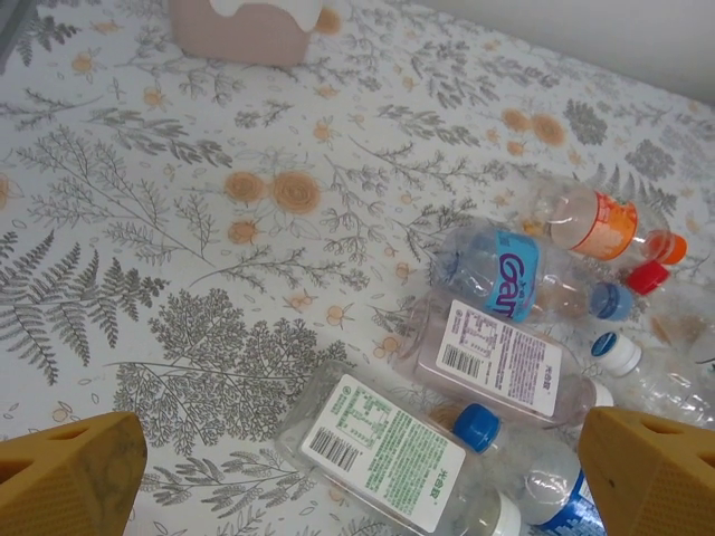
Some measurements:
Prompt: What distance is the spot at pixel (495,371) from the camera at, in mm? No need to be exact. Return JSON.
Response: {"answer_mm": 303}

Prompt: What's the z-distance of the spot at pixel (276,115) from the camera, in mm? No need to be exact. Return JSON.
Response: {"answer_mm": 379}

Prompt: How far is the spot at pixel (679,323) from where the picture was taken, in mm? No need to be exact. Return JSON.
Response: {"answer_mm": 421}

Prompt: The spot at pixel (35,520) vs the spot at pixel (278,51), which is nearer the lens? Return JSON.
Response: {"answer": "spot at pixel (35,520)"}

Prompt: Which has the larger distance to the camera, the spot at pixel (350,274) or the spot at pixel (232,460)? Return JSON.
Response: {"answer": "spot at pixel (350,274)"}

